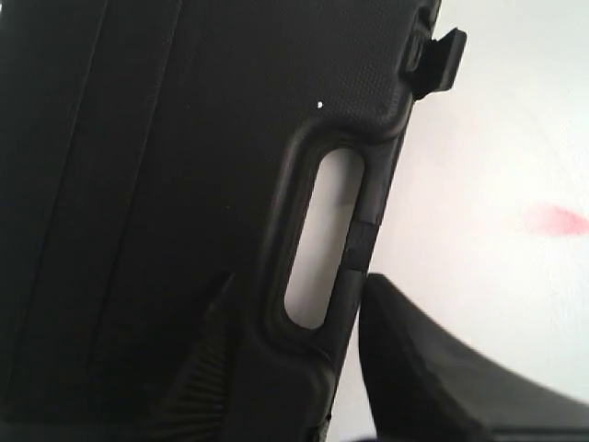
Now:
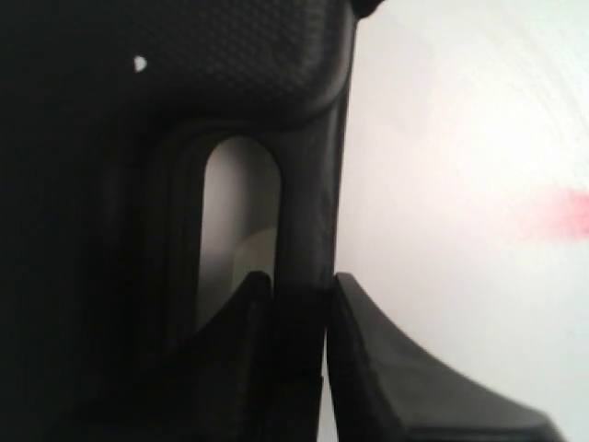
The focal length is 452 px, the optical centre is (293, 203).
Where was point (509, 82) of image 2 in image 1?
[520, 143]
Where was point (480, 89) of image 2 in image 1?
[504, 146]
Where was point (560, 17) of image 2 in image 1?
[551, 111]
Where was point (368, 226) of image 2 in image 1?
[434, 217]
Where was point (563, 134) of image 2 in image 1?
[551, 174]
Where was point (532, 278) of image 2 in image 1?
[531, 257]
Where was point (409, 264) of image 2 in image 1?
[456, 242]
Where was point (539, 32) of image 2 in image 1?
[538, 118]
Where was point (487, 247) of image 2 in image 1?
[504, 236]
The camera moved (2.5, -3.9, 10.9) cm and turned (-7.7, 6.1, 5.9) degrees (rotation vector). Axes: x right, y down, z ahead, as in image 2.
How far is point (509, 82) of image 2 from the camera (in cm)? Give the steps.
In image 1: (520, 143)
Lens distortion: small
With the camera's turn undone = (520, 143) rotated by (7.7, -6.1, -5.9) degrees = (458, 63)
Disparity in x = 458 - 509 = -51 px
Pixels from centre = 458 - 293 = 165 px
Depth = (focal length * move right - pixels from centre * move ahead) / disparity = (452 * 2.5 - 165 * 10.9) / (-51) = (1130 - 1798.5) / (-51) = -668.5 / (-51) = 13.1 cm
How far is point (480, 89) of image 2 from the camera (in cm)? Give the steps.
In image 1: (504, 146)
Lens distortion: small
With the camera's turn undone = (504, 146) rotated by (7.7, -6.1, -5.9) degrees = (443, 68)
Disparity in x = 443 - 480 = -37 px
Pixels from centre = 443 - 293 = 150 px
Depth = (focal length * move right - pixels from centre * move ahead) / disparity = (452 * 2.5 - 150 * 10.9) / (-37) = (1130 - 1635) / (-37) = -505 / (-37) = 13.6 cm
